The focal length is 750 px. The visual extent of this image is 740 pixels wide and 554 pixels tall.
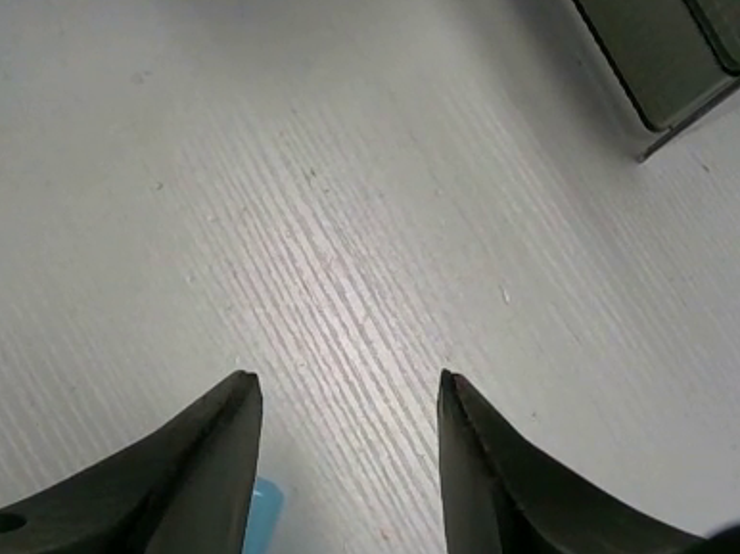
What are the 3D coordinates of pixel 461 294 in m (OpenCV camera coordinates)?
(0.033, 0.006, 0.272)

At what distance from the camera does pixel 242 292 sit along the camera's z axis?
0.260 metres

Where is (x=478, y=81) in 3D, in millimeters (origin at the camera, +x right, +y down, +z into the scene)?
(42, -76, 294)

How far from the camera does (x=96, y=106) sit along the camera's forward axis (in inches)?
10.50

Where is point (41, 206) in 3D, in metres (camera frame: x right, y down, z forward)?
(-0.111, -0.024, 0.255)

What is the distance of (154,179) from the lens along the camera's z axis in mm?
264

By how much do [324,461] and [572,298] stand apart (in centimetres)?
10.9

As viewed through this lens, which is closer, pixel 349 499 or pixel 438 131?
pixel 349 499

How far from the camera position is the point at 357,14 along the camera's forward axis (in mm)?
292

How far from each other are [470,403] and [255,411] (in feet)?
0.151

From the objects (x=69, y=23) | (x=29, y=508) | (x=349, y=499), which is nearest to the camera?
(x=29, y=508)

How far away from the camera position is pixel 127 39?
0.275m

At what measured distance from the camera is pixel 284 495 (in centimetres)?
24.2

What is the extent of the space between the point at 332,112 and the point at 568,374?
0.425 ft

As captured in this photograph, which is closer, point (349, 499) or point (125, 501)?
point (125, 501)

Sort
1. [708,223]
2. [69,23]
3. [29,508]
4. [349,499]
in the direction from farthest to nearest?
[708,223] → [69,23] → [349,499] → [29,508]

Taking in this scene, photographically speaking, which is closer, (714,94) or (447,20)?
(714,94)

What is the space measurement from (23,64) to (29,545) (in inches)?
9.47

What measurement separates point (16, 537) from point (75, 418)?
0.184m

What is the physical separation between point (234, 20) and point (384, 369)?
5.54 inches

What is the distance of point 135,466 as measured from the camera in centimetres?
9.5

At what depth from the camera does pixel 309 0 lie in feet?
0.953

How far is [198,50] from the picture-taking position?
278 mm
